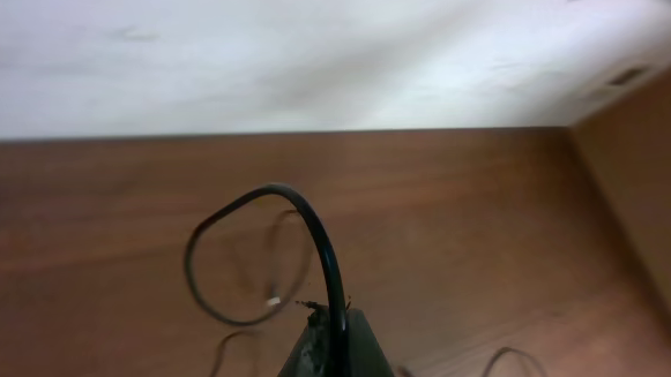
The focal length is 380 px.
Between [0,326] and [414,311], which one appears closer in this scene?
[0,326]

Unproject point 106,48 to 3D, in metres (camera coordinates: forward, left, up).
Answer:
(0.356, 0.213, 0.131)

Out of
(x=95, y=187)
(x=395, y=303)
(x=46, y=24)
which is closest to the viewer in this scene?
(x=46, y=24)

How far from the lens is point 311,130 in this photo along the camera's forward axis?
622 millimetres

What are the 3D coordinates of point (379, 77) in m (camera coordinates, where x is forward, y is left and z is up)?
(0.538, -0.063, 0.158)

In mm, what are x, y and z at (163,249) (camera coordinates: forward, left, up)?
(448, 204, -73)

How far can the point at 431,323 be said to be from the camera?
563mm

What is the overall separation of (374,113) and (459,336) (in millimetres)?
384

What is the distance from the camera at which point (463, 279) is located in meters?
0.627

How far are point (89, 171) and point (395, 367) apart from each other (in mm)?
464

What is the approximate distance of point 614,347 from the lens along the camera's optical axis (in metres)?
0.724

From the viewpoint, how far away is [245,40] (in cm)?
39.9

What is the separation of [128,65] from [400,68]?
0.338 metres

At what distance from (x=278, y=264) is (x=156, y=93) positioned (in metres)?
0.255

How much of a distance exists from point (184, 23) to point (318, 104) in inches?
9.12

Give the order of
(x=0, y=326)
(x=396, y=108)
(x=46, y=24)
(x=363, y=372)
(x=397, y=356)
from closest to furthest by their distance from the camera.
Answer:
(x=363, y=372) < (x=46, y=24) < (x=0, y=326) < (x=397, y=356) < (x=396, y=108)

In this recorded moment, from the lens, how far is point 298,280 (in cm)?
50.3

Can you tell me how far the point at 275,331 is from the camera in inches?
18.19

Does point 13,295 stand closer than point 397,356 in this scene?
Yes

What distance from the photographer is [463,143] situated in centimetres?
79.0

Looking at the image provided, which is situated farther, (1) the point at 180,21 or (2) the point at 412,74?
(2) the point at 412,74

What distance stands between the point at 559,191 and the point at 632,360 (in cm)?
37.7

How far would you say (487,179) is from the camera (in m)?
0.777
